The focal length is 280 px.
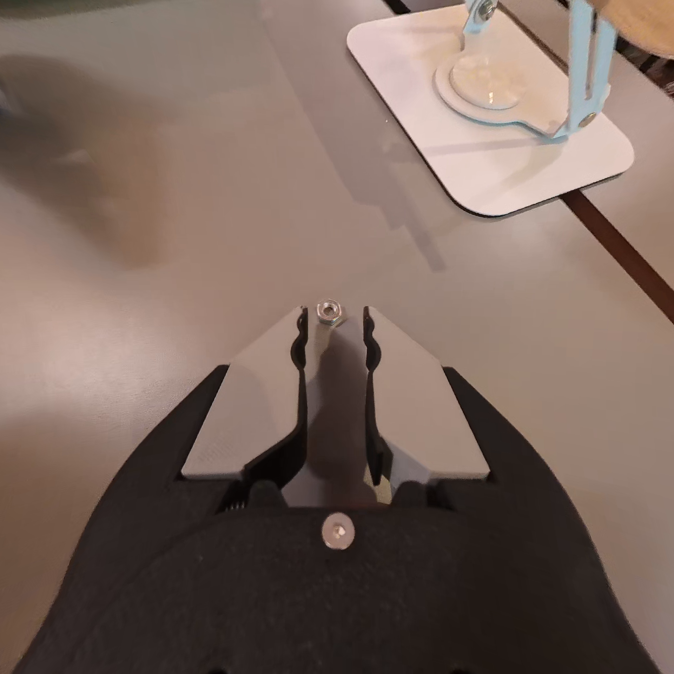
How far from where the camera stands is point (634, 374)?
16.8 centimetres

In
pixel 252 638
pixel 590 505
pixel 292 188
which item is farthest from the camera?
pixel 292 188

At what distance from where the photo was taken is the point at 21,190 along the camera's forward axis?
7.11 inches

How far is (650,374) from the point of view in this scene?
0.552 ft

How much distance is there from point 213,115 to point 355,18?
0.178 meters

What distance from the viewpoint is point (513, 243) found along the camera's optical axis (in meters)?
0.193

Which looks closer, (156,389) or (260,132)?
(156,389)

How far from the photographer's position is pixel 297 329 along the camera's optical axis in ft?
0.368

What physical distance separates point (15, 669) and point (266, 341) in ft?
0.269

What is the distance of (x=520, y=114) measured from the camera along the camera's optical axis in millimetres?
222

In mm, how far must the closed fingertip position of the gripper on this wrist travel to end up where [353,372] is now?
36

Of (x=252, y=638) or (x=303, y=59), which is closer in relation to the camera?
(x=252, y=638)

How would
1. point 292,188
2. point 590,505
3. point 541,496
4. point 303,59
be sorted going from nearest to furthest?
point 541,496
point 590,505
point 292,188
point 303,59

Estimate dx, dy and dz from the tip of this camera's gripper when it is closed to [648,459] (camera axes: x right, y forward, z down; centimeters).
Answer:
(16.9, 0.0, 8.1)

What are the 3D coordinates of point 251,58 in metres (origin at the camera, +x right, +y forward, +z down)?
(-0.071, 0.236, -0.233)

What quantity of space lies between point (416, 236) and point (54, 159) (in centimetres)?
24.9

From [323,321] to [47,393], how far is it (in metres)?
0.146

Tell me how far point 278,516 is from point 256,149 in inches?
9.17

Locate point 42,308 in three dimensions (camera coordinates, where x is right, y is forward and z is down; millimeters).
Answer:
(-164, 158, -16)

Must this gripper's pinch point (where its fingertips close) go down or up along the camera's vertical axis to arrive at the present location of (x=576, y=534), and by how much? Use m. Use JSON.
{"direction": "down", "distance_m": 0.052}

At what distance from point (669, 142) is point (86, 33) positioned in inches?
19.34

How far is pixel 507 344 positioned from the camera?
16.9 cm

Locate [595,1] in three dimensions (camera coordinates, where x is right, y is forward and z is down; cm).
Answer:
(8.4, 9.2, -10.9)

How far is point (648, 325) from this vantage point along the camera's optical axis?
17.9 cm

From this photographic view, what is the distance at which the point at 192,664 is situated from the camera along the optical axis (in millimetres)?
37

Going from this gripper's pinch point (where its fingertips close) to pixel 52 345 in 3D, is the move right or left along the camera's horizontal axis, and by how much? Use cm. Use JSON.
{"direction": "left", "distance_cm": 15.2}

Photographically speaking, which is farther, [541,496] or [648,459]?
[648,459]
